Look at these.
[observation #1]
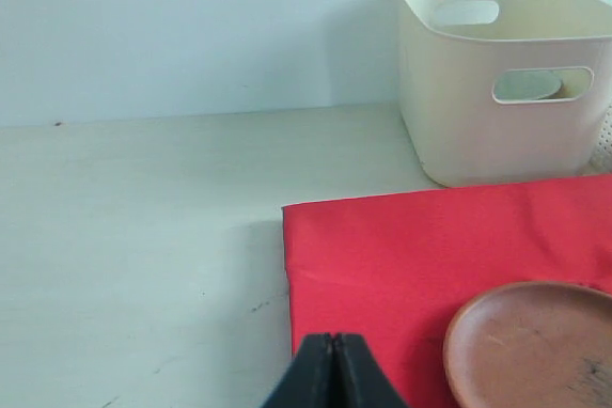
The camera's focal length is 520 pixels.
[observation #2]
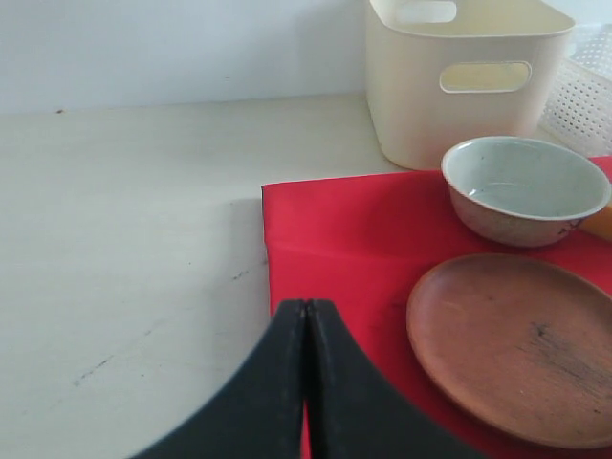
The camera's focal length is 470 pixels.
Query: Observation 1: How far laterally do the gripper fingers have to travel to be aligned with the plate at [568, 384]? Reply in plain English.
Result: 0.129 m right or so.
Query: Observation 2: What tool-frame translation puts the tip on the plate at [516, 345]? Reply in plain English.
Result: The plate at [516, 345] is 0.132 m right, 0.114 m down and 0.148 m forward.
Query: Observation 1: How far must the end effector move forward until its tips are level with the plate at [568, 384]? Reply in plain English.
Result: 0.144 m along the approach axis.
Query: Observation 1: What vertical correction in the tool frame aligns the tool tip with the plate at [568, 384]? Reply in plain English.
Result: Roughly 0.110 m down.
